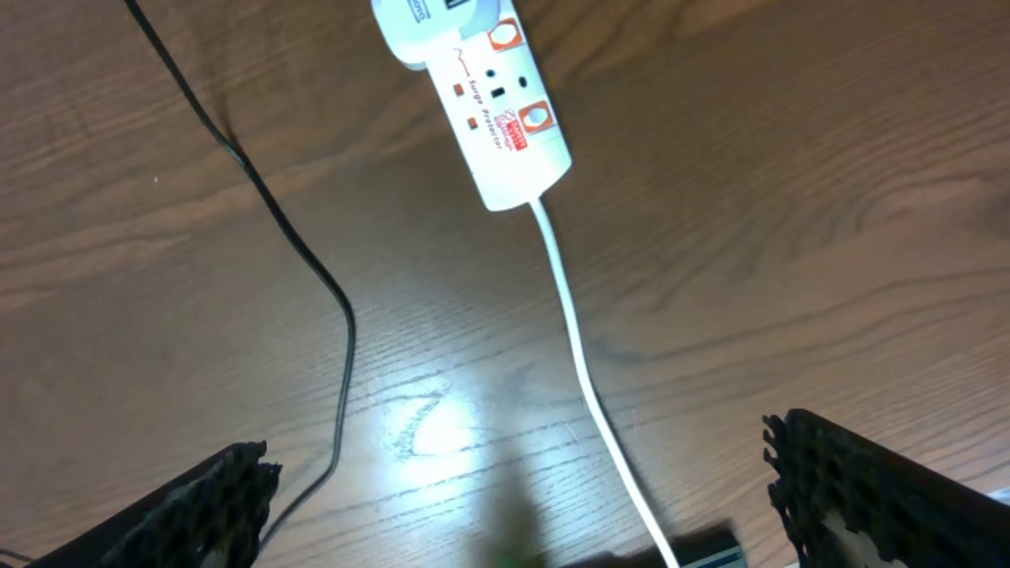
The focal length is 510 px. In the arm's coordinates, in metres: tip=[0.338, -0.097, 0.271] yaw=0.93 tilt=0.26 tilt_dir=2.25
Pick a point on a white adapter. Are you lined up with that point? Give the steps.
White adapter: pixel (450, 37)
Spot straight below the gripper: (477, 261)
Offset right in the picture ≈ -0.015 m
Offset up in the picture ≈ 0.136 m
Picture right, in the arm's axes = (cos(yaw), sin(yaw)) = (cos(0.93), sin(0.93)) = (0.598, 0.802)
Picture up, in the arm's axes = (-sin(yaw), cos(yaw)) = (-0.802, 0.598)
Move = offset right · picture right + offset up · picture up = -0.015 · (0.598, 0.802) + 0.136 · (-0.802, 0.598) = (-0.118, 0.069) m
Target = tip + move = (0.338, -0.097) + (-0.118, 0.069) = (0.220, -0.028) m
Length of the move = √((-0.118)² + 0.069²) = 0.137 m
Lined up (within 0.02 m)? 0.137 ≥ 0.02, so no
